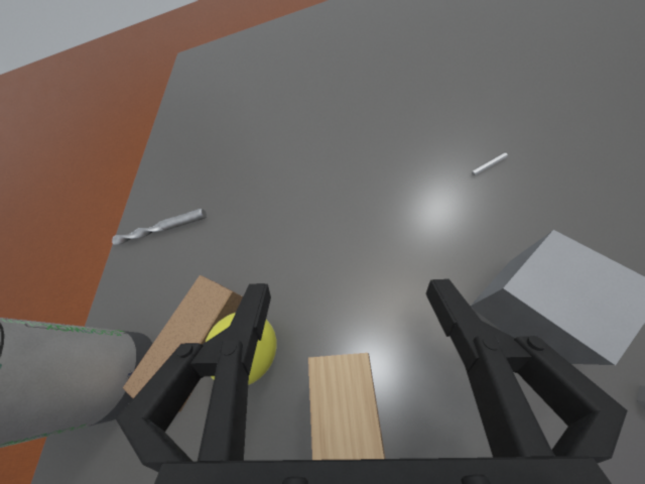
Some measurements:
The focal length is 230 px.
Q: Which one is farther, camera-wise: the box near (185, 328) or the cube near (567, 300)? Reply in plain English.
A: Comparing the box near (185, 328) with the cube near (567, 300), the object at greater depth is the box.
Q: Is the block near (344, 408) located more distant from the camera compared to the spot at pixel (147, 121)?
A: nope
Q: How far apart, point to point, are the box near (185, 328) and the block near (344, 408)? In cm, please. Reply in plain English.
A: The distance from the box near (185, 328) to the block near (344, 408) is 10.8 cm.
